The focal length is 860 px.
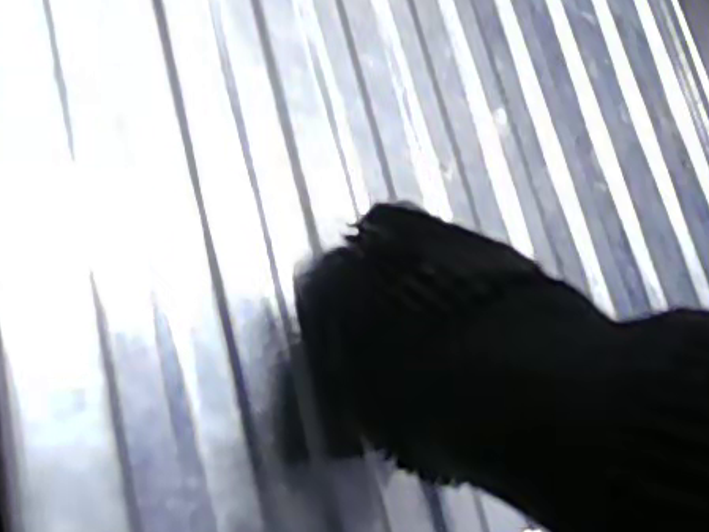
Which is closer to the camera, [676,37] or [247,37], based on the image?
[247,37]

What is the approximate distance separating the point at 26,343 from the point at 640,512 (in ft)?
0.20

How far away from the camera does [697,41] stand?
0.20 meters

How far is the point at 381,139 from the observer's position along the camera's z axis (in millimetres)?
133

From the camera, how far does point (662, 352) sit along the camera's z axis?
0.07 metres

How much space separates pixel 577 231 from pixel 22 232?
9.7 centimetres

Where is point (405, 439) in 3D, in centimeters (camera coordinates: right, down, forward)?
(0.6, 2.0, 9.7)

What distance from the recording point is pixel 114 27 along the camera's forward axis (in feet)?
0.36

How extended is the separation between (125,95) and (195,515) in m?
0.05

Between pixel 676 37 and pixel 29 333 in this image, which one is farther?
pixel 676 37

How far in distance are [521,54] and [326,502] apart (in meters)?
0.10

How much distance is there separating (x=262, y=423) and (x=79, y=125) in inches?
1.58

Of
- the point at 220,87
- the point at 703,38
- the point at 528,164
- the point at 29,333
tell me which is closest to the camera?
the point at 29,333

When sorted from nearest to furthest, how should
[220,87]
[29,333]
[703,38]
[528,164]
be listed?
[29,333] → [220,87] → [528,164] → [703,38]

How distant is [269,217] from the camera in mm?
114

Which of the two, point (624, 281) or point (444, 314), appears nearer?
point (444, 314)

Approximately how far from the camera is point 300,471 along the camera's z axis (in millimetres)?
104

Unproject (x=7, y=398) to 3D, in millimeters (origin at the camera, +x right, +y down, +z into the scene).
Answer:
(-32, 12, 84)

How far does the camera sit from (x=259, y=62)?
0.12 metres

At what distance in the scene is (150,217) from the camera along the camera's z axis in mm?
103

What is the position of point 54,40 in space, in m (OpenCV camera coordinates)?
(-0.034, -0.026, 0.103)

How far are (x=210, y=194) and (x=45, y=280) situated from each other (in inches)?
1.00

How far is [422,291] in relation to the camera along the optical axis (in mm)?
94
